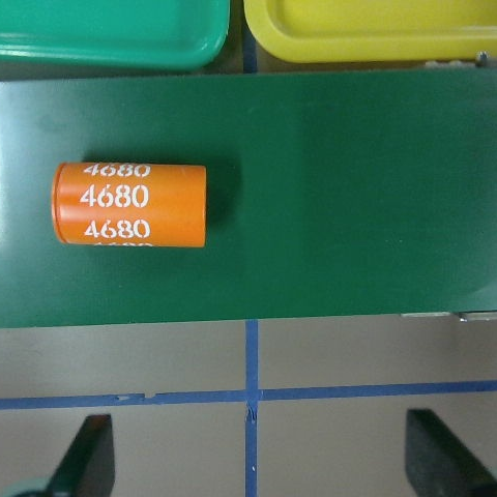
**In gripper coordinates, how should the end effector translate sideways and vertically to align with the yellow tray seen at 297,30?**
Right by 4.1 cm, then up by 18.8 cm.

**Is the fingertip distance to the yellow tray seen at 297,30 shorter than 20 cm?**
No.

